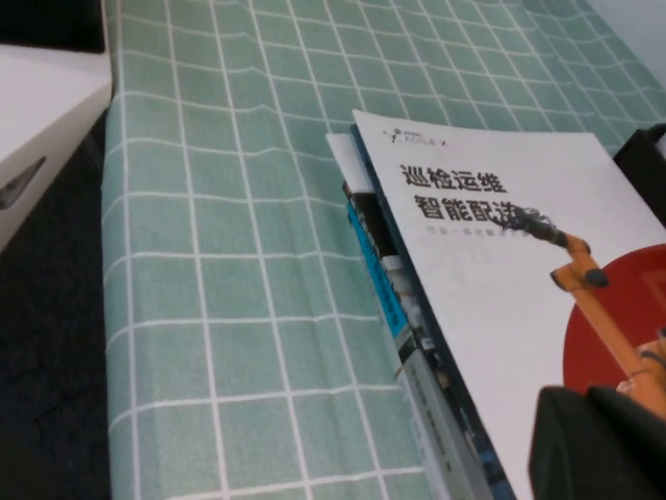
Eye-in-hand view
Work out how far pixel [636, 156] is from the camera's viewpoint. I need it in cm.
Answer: 41.8 centimetres
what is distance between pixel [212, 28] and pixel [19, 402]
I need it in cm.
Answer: 61.0 centimetres
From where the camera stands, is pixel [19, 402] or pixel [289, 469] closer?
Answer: pixel [289, 469]
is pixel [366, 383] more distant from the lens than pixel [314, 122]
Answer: no
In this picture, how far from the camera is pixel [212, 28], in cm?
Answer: 44.1 centimetres
